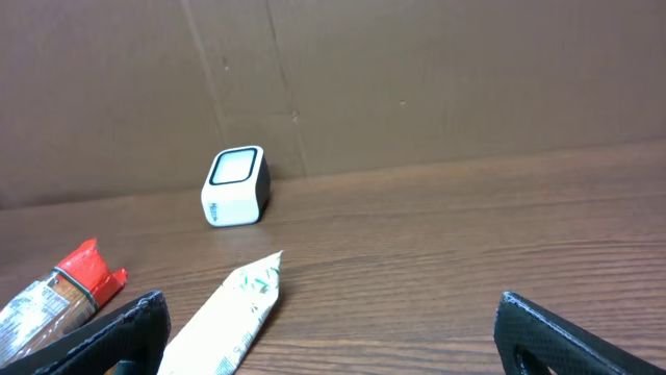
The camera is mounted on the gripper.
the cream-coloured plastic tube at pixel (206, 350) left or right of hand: left
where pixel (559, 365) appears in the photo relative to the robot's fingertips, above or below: below
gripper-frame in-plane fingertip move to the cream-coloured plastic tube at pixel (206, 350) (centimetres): left: 10.4, down: 16.9
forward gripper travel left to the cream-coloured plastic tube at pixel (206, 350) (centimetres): 12.5
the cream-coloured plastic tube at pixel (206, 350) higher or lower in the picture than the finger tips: lower
